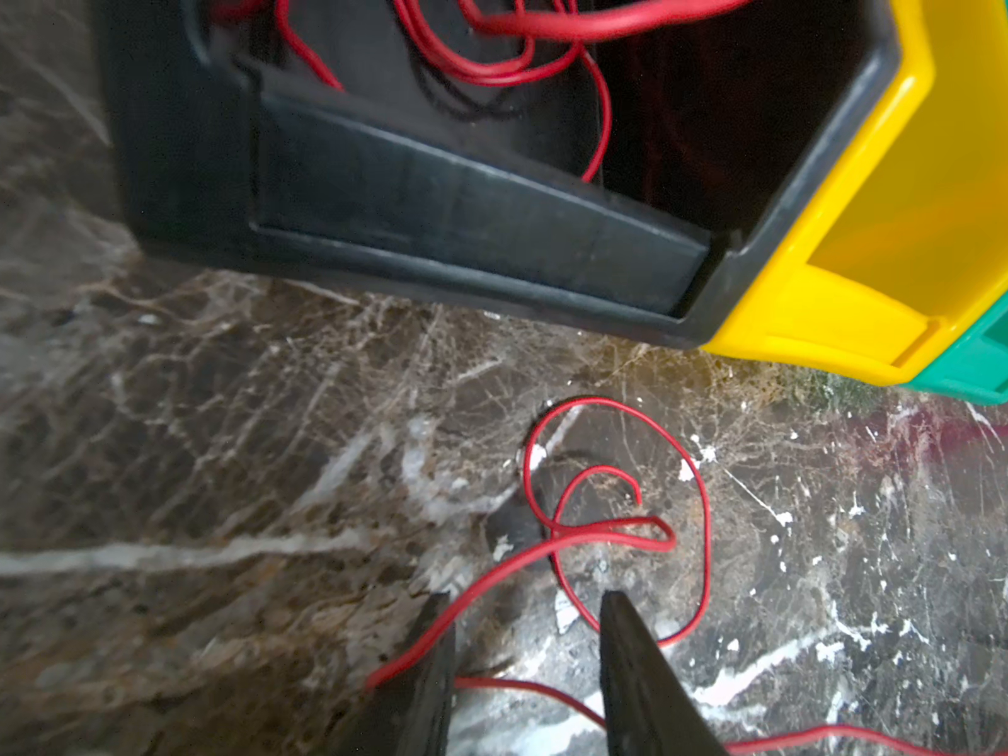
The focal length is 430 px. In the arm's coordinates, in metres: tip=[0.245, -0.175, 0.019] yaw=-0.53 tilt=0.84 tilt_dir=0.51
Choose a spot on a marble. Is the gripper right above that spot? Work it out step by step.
Marble: pixel (222, 458)
Spot straight below the gripper: (500, 603)
Gap right in the image: about -0.062 m
Gap up in the image: about 0.032 m
Image right, in the arm's axes = (cos(yaw), sin(yaw)) = (cos(-0.53), sin(-0.53)) = (0.863, -0.506)
Image up, in the arm's axes = (-sin(yaw), cos(yaw)) = (0.506, 0.863)
Move = gap right * image right + gap up * image up = -0.062 * (0.863, -0.506) + 0.032 * (0.506, 0.863) = (-0.037, 0.059) m
Goal = tip + move = (0.245, -0.175) + (-0.037, 0.059) = (0.208, -0.116) m
Distance to move = sqrt((-0.037)^2 + 0.059^2) = 0.070 m
Lined up (within 0.02 m)? 0.070 >= 0.02, so no
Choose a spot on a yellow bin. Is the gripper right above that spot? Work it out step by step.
Yellow bin: pixel (932, 216)
Spot straight below the gripper: (500, 603)
Gap right in the image: about 0.154 m
Gap up in the image: about 0.119 m
Image right, in the arm's axes = (cos(yaw), sin(yaw)) = (cos(-0.53), sin(-0.53)) = (0.863, -0.506)
Image up, in the arm's axes = (-sin(yaw), cos(yaw)) = (0.506, 0.863)
Move = gap right * image right + gap up * image up = 0.154 * (0.863, -0.506) + 0.119 * (0.506, 0.863) = (0.193, 0.025) m
Goal = tip + move = (0.245, -0.175) + (0.193, 0.025) = (0.438, -0.150) m
Distance to move = sqrt(0.193^2 + 0.025^2) = 0.195 m
Lined up (within 0.02 m)? 0.195 >= 0.02, so no
